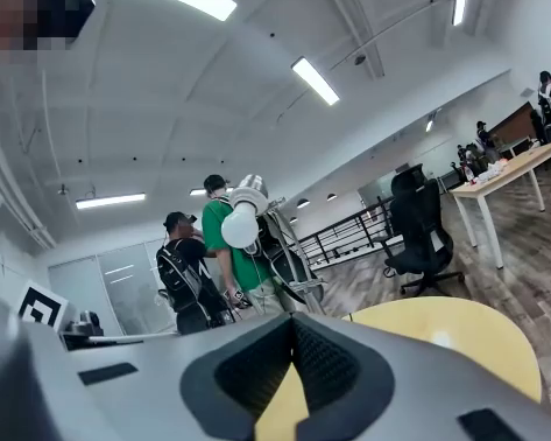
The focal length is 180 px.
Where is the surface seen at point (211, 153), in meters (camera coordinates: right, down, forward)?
(-1.556, -1.616, 4.033)

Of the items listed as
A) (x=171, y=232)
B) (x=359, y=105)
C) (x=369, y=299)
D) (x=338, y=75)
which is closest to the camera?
(x=171, y=232)

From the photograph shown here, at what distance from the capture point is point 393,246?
314.2cm

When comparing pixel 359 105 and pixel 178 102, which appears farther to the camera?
pixel 359 105

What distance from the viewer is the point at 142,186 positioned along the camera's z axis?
11.994 feet

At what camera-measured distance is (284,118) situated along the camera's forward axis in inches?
143.83

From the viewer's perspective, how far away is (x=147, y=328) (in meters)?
2.920

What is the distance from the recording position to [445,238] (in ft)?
3.395

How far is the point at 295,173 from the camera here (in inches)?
181.30

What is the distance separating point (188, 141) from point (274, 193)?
106.40 inches

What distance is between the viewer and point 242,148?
170.67 inches

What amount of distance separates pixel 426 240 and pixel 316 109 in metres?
3.625

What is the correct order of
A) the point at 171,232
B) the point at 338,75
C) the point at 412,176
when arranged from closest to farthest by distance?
the point at 412,176 → the point at 171,232 → the point at 338,75

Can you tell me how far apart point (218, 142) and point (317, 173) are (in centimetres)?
243.6

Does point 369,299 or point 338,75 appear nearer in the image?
point 369,299

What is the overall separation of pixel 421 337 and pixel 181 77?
11.373 feet

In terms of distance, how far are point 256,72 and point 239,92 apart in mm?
467

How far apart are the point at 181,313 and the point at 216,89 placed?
10.419 feet

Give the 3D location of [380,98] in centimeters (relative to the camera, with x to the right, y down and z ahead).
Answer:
(213.0, -257.8, 289.5)

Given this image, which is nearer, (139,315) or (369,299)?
(369,299)

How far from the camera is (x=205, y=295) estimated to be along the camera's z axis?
1.214 m

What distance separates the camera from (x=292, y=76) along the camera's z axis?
269.1cm

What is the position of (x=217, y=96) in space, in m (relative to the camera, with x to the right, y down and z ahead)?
(-1.030, -2.138, 2.648)
